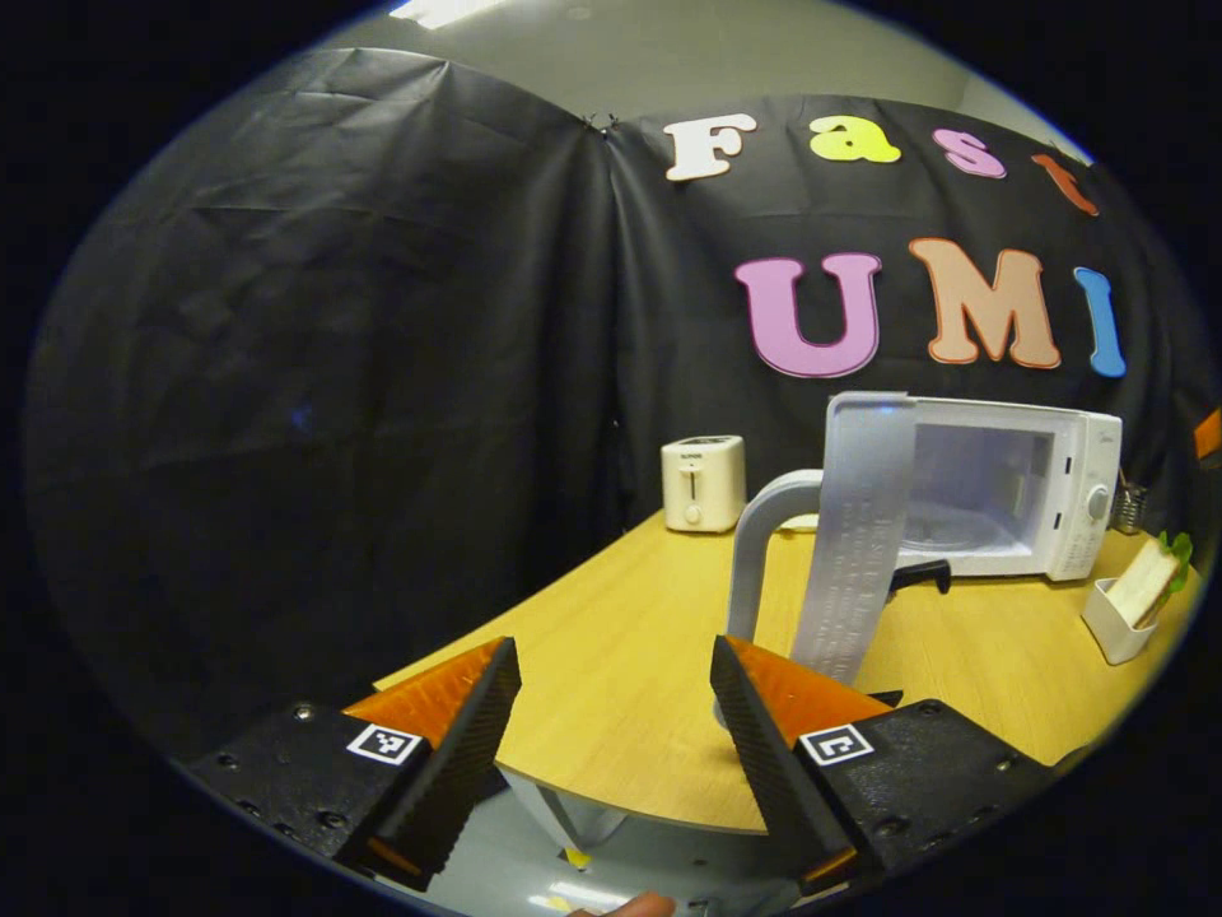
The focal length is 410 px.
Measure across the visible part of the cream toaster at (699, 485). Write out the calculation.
True span: about 14.6 cm
Edges: (662, 485), (745, 485)
Apparent span = 745 - 662 = 83 px
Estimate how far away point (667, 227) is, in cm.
82.6
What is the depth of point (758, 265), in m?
0.741
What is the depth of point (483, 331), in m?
0.598
